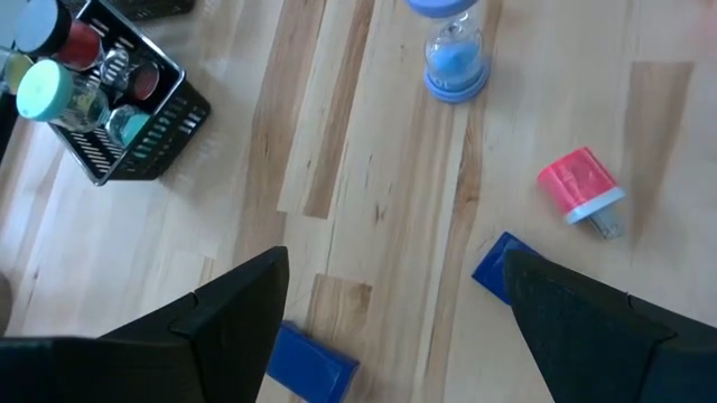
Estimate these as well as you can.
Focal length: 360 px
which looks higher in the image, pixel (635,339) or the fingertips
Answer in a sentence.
In the image, the fingertips appear higher than pixel (635,339).
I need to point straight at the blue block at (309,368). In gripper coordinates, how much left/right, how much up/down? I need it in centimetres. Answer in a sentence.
To line the gripper up with the blue block at (309,368) in its own frame, it should move 4.4 cm to the left and 12.6 cm down.
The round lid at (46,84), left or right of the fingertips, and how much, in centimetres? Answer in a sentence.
The left/right displacement of the round lid at (46,84) relative to the tool tip is 22.5 cm to the left.
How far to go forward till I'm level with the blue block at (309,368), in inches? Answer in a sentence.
The along-axis distance from the fingertips to the blue block at (309,368) works out to 3.5 in.
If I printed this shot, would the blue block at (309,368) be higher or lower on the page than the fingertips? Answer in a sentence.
The blue block at (309,368) is lower in the shot.
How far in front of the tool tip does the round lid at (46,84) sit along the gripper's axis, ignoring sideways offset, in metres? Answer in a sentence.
Along where the gripper points, the separation between its tips and the round lid at (46,84) is 0.160 m.
